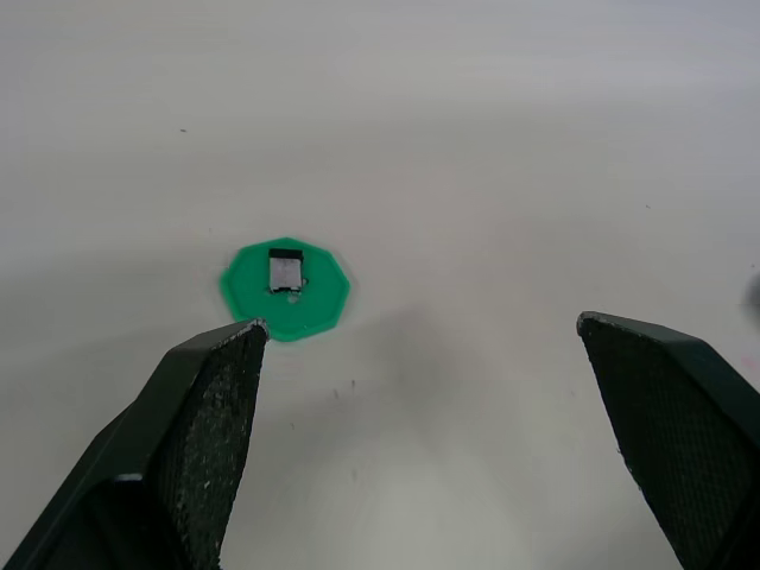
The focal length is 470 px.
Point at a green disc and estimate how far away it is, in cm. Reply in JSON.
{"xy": [285, 289], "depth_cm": 17.5}
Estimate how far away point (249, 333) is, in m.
0.09
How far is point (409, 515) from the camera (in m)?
0.14
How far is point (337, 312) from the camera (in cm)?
17.7
